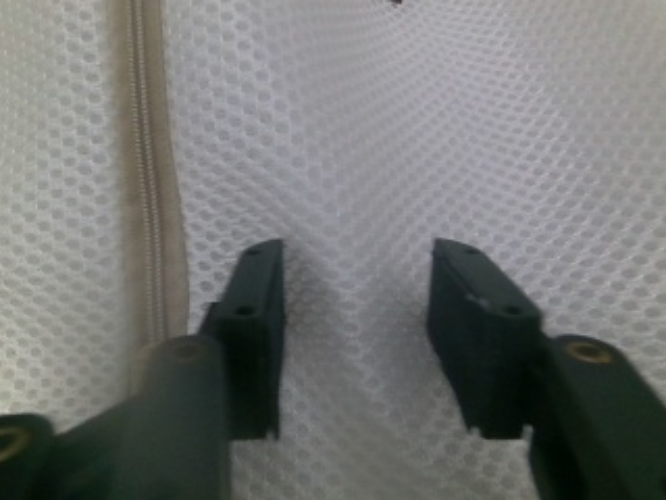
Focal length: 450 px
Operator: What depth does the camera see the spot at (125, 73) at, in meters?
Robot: Roughly 0.12 meters.
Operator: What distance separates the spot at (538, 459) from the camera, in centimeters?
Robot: The spot at (538, 459) sits about 7 centimeters away.
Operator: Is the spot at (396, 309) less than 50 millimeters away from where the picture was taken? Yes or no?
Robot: No
